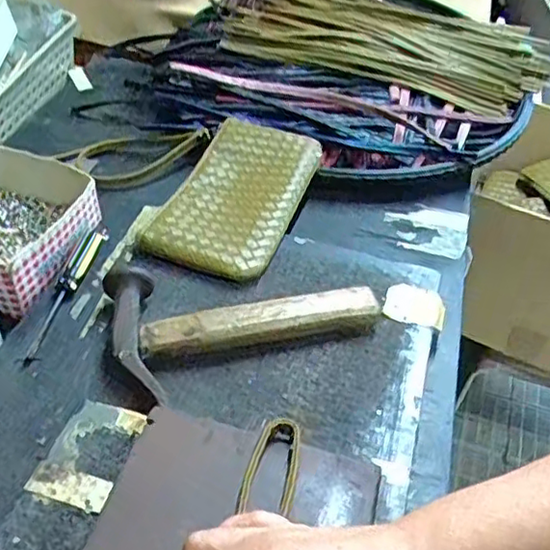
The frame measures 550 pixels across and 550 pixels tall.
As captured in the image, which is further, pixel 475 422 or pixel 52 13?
pixel 475 422

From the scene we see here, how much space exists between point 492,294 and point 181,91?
19.22 inches

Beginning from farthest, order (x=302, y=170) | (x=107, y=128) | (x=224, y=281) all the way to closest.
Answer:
1. (x=107, y=128)
2. (x=302, y=170)
3. (x=224, y=281)

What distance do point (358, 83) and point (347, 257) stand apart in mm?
268

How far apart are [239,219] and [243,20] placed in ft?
1.24

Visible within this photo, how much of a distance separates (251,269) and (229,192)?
0.11 metres

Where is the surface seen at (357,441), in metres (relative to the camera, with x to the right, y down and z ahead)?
(0.055, 0.111, 0.427)

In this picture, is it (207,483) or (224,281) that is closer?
(207,483)

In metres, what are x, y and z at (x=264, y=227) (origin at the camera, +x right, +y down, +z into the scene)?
(-0.009, -0.041, 0.553)

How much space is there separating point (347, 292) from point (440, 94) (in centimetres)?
35.9

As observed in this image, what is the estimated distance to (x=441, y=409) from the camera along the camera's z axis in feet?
1.55

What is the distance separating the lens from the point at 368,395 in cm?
45.6

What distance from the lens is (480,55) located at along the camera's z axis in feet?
2.52

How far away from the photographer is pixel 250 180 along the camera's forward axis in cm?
60.7

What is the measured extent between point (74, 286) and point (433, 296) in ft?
0.94

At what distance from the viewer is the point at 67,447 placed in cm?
37.3

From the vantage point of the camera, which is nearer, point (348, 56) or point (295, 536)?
point (295, 536)

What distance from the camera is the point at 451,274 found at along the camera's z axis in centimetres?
57.7

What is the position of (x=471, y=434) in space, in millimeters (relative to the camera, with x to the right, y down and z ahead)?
(406, 330, 1326)

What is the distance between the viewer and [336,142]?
0.69 m

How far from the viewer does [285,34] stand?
30.64 inches

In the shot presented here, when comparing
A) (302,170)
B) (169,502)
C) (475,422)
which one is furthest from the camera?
(475,422)

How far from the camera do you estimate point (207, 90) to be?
2.328 feet
